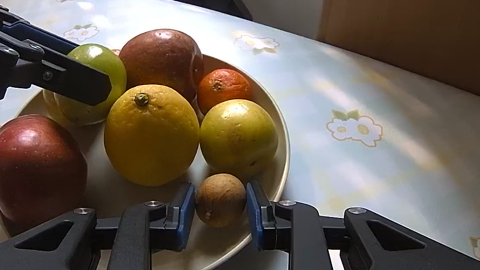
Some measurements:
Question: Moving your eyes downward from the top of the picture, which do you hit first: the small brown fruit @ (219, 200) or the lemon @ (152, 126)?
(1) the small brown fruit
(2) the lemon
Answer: (2)

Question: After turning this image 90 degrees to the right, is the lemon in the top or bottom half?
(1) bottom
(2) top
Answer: (2)

